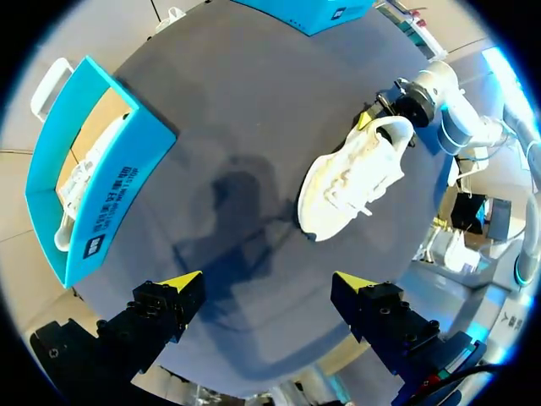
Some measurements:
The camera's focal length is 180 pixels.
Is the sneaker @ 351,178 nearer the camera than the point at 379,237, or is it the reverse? the sneaker @ 351,178
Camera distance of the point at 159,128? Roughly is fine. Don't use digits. twenty-one centimetres
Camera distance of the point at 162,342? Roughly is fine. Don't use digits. five centimetres
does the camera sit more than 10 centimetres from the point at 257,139 yep
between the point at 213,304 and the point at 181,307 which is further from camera the point at 213,304
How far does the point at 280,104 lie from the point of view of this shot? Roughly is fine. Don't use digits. thirty centimetres
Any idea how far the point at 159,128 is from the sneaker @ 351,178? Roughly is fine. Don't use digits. twenty-nine centimetres
